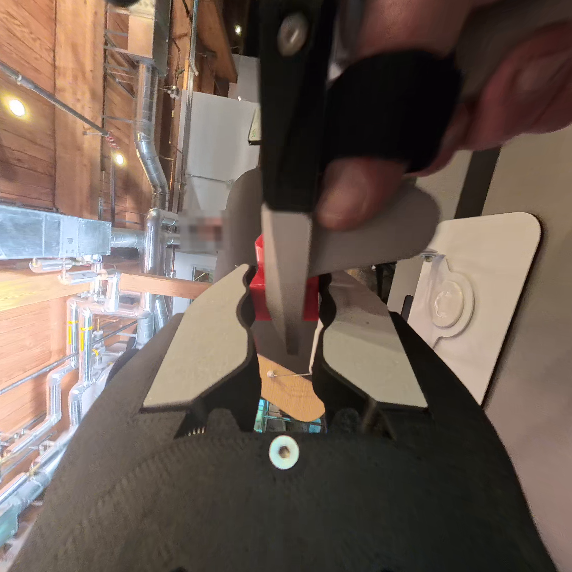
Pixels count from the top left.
What's the distance from my viewpoint to the surface at column 87, row 243? (Unit: m) 2.04
Could you estimate how far the surface at column 110, row 344 is from the camera? (Unit: m) 3.82
Determine whether the surface at column 133, row 192 or the surface at column 93, row 365 is closer to the camera. surface at column 93, row 365
Is the surface at column 101, row 244 more remote from the camera than the surface at column 104, row 288? nope
